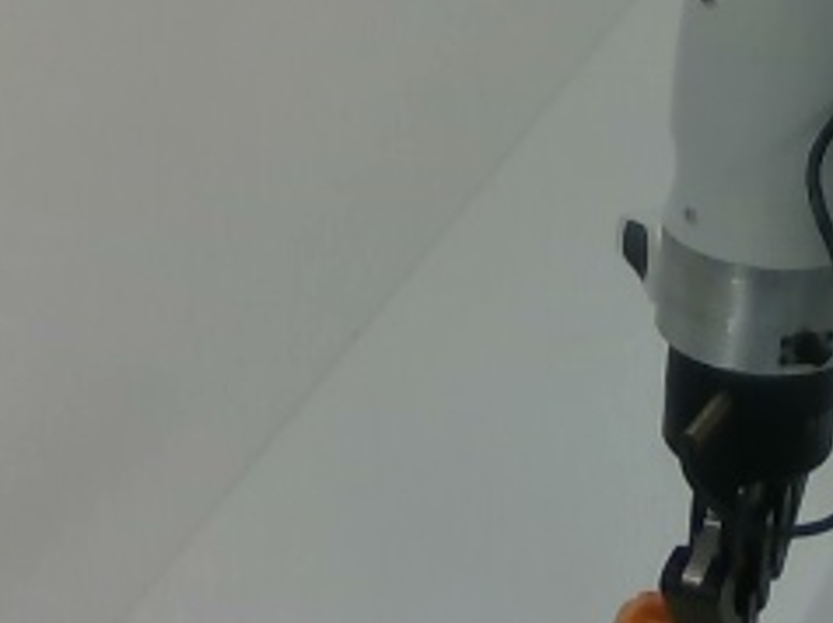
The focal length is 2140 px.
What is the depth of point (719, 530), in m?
0.894
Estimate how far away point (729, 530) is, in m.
0.890
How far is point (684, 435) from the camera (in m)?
0.887
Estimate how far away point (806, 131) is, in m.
0.800
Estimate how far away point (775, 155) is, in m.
0.805
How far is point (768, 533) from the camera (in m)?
0.910
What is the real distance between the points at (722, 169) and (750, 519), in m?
0.168
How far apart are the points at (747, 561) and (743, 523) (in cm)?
2.9
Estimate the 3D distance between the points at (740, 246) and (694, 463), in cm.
10.6
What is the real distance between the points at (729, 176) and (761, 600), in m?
0.226
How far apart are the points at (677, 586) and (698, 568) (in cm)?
1.1
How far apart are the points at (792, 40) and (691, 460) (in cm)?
19.1
